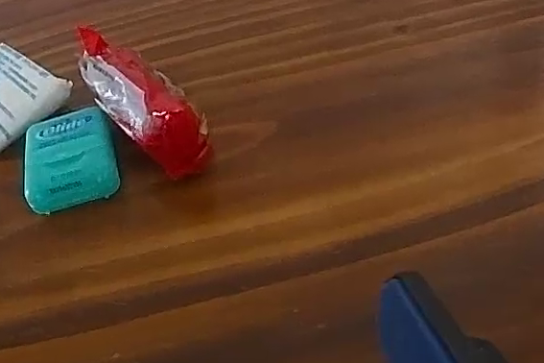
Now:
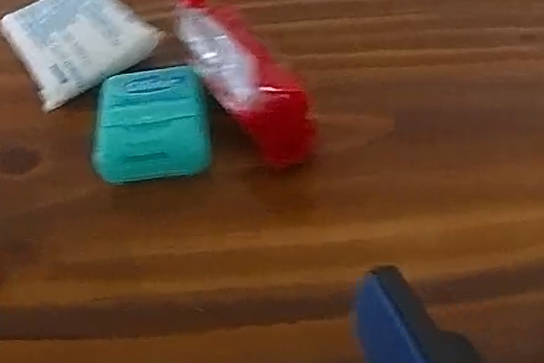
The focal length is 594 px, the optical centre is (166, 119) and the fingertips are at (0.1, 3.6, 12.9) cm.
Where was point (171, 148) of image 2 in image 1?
[86, 177]
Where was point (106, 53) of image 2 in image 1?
[27, 106]
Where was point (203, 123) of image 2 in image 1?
[111, 151]
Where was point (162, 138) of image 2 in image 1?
[78, 170]
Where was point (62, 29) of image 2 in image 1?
out of view
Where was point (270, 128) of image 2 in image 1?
[164, 146]
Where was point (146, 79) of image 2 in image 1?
[61, 122]
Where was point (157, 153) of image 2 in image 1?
[75, 182]
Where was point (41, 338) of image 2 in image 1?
out of view
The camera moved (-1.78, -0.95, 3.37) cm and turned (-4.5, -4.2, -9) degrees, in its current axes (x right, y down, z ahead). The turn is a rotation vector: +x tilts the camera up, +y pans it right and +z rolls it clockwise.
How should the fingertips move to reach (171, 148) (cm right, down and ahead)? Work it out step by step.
Match in image 1: (86, 177)
Lens distortion: small
Corrected for the turn = (86, 177) rotated by (4.5, 4.2, 9) degrees = (126, 120)
Shift in x = 126 - 171 = -45 px
Pixels from centre = 126 - 166 = -40 px
Depth = (focal length × move right - pixels from centre × move ahead) / shift = (594 × (-1.78) - (-40) × 3.37) / (-45) = (-1057.32 - (-134.8)) / (-45) = -922.52 / (-45) = 20.5 cm
Right of the camera = (x - centre x) × depth / focal length = (171 - 166) × 20.5 / 594 = 0.2 cm
Down from the camera = (y - centre y) × depth / focal length = (148 - 119) × 20.5 / 594 = 1.0 cm
Offset = (right, down, depth) - fingertips = (0.2, 1.0, 20.5) - (0.1, 3.6, 12.9) = (0.1, -2.6, 7.6) cm
Would the fingertips close on that exact spot? no
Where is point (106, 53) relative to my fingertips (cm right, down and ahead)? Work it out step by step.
Match in image 1: (27, 106)
Lens distortion: too large to triangulate
Depth ≈ 25.1 cm
Right of the camera = (x - centre x) × depth / focal length = (106 - 166) × 25.1 / 594 = -2.5 cm
Down from the camera = (y - centre y) × depth / focal length = (53 - 119) × 25.1 / 594 = -2.8 cm
Offset = (right, down, depth) - fingertips = (-2.5, -2.8, 25.1) - (0.1, 3.6, 12.9) = (-2.6, -6.4, 12.2) cm
Would the fingertips close on that exact spot? no
